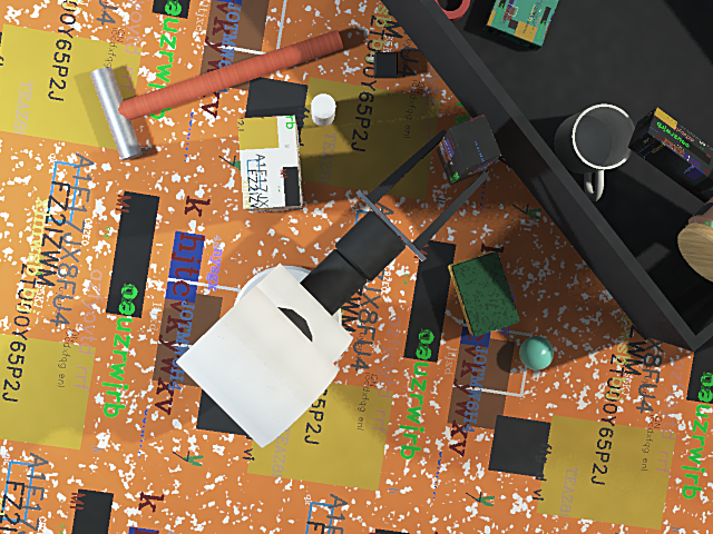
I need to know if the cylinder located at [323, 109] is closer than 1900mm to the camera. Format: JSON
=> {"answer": true}
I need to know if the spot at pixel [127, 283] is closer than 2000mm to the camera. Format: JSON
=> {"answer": true}
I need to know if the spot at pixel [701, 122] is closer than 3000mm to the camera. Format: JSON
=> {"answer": true}
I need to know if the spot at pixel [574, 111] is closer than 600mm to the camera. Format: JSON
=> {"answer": false}
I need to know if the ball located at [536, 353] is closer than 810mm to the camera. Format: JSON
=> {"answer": false}
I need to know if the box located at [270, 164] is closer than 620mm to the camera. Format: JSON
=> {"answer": false}
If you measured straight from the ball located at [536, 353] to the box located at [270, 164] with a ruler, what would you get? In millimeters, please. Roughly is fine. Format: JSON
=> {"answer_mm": 409}
